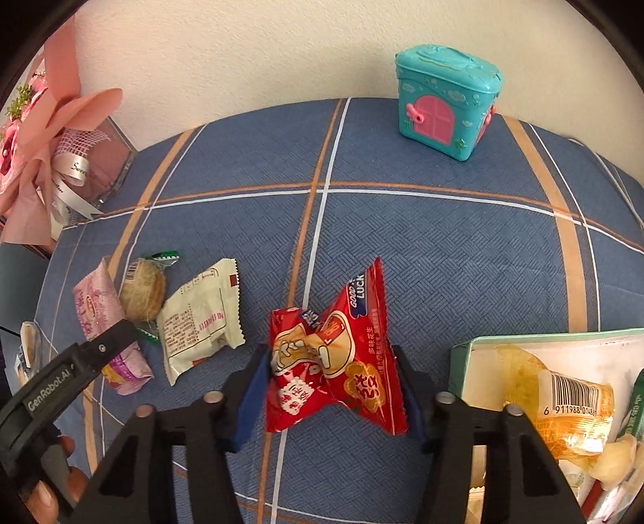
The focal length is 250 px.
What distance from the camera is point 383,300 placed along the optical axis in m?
0.103

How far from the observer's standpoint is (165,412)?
0.217ft

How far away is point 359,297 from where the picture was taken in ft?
0.347

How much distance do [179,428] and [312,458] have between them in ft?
0.282

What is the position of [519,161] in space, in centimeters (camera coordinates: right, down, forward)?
(18.1, -11.5, 15.8)

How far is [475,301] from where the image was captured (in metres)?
0.128

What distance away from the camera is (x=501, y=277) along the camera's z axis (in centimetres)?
12.9

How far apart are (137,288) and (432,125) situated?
269mm

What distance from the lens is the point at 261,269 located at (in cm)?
16.0

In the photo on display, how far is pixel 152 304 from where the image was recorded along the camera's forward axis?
0.155 m

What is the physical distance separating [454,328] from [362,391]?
7.0 cm

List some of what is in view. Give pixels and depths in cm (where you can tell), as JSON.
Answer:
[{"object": "yellow barcoded snack", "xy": [564, 403]}, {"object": "teal toy house", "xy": [447, 101], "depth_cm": 12.5}, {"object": "clear wrapper", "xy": [142, 288]}, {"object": "cream packet", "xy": [201, 319], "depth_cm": 13.9}, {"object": "glass vase", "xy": [96, 165]}, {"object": "red peanut packet", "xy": [338, 359], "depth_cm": 9.6}]

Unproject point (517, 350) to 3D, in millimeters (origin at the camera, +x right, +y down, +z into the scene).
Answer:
(100, 35, 97)

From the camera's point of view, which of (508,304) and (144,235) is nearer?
(508,304)

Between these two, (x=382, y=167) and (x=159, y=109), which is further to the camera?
(x=159, y=109)

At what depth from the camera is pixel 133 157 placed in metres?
0.291

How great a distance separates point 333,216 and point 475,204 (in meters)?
0.105
